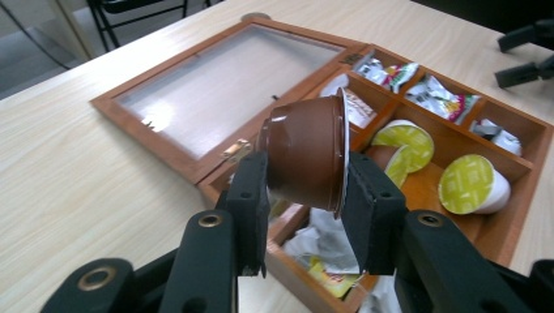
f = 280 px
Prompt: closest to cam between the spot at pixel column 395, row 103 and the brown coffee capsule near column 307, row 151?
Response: the brown coffee capsule near column 307, row 151

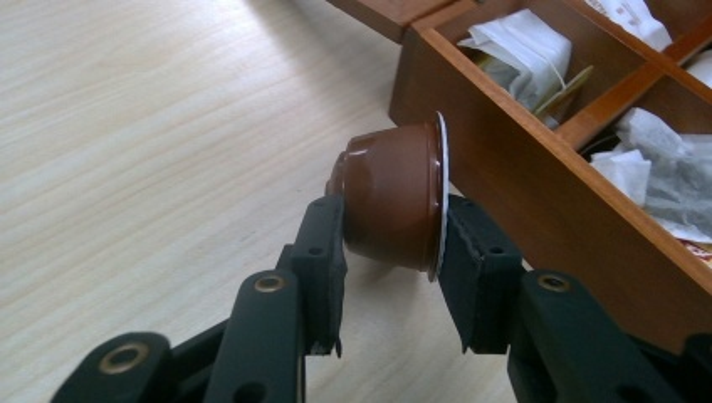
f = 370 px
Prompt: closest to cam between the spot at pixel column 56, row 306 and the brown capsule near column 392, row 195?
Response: the brown capsule near column 392, row 195

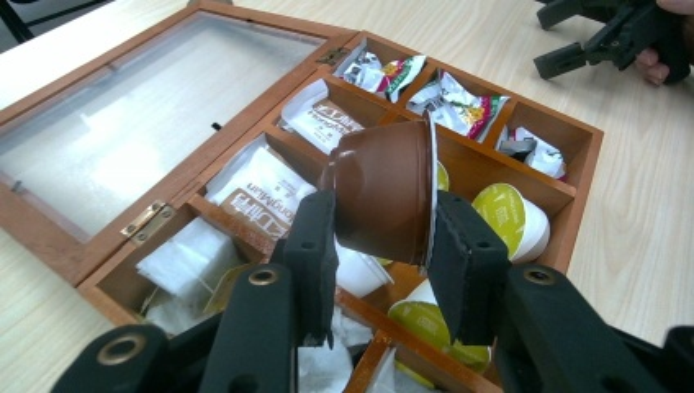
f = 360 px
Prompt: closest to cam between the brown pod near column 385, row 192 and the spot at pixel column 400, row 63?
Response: the brown pod near column 385, row 192

